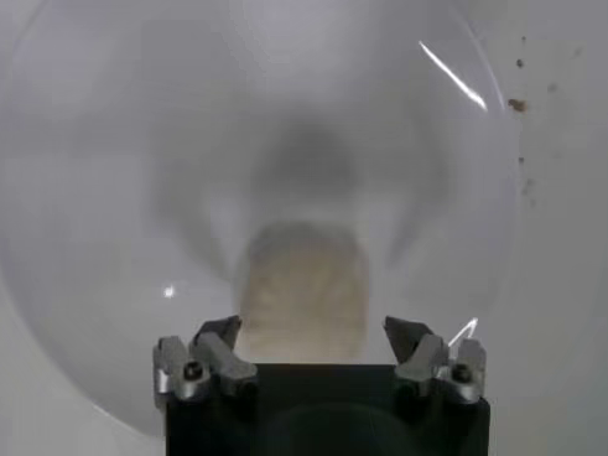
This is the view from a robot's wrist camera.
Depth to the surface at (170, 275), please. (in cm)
25 centimetres
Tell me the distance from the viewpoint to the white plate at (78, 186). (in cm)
23 centimetres
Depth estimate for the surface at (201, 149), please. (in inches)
10 inches
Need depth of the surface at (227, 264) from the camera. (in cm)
26 centimetres
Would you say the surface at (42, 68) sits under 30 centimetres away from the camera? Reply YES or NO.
YES
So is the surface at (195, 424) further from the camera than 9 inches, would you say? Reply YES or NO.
NO
